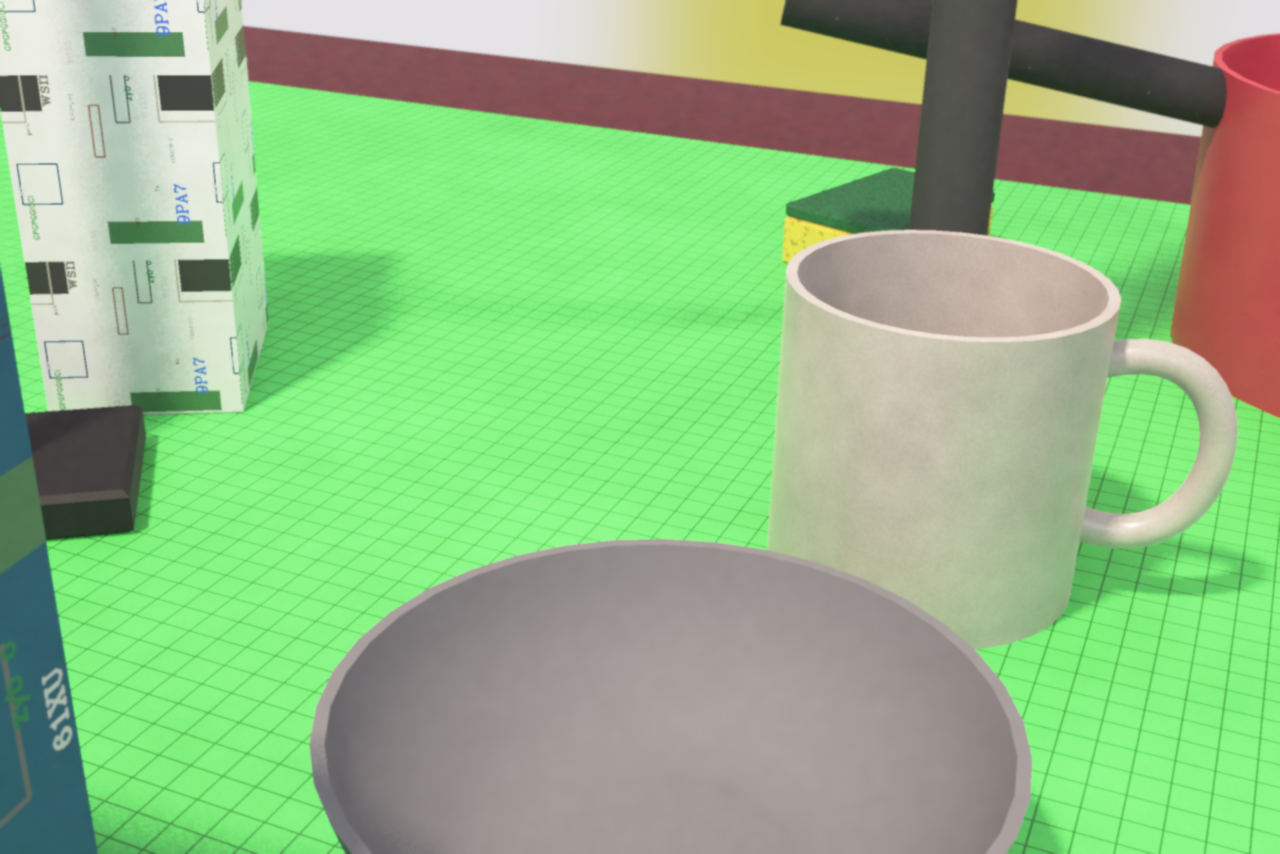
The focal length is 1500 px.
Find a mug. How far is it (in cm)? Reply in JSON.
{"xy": [965, 423], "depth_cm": 38.1}
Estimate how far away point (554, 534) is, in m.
0.464
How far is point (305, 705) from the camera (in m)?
0.381
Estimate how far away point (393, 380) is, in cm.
56.8
